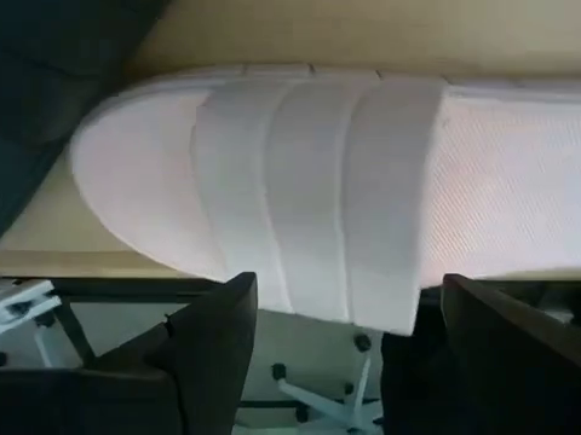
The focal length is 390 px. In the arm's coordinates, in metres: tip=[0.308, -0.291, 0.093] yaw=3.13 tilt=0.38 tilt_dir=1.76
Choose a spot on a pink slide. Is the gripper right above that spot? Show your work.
Pink slide: pixel (335, 193)
Spot straight below the gripper: (340, 227)
Offset right in the image ≈ -0.001 m
Offset up in the image ≈ 0.012 m
Image right, in the arm's axes = (cos(yaw), sin(yaw)) = (cos(3.13), sin(3.13)) = (-1.000, 0.012)
Image up, in the arm's axes = (-sin(yaw), cos(yaw)) = (-0.012, -1.000)
Move = offset right · image right + offset up · image up = -0.001 · (-1.000, 0.012) + 0.012 · (-0.012, -1.000) = (0.001, -0.012) m
Target = tip + move = (0.308, -0.291) + (0.001, -0.012) = (0.309, -0.303) m
Distance to move = √(0.001² + (-0.012)²) = 0.012 m
Lined up (within 0.02 m)? 0.012 < 0.02, so yes
